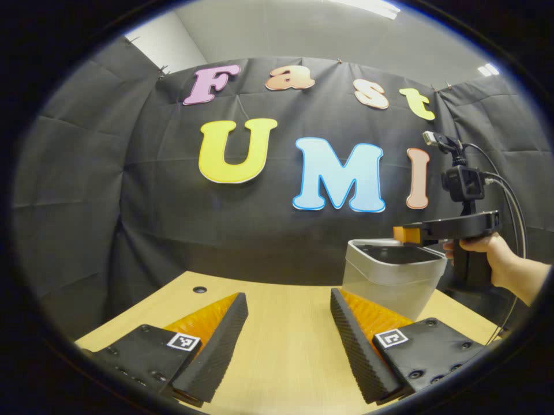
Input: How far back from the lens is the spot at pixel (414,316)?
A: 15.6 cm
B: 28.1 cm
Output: B
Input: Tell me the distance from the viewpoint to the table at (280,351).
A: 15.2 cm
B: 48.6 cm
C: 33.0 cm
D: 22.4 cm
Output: C
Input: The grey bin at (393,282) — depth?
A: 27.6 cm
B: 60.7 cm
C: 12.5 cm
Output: A
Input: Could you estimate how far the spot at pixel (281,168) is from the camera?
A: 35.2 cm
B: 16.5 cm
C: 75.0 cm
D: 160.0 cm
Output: C
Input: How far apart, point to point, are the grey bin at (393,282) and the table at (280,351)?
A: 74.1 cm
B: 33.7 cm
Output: B
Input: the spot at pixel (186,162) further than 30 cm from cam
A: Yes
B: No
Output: A
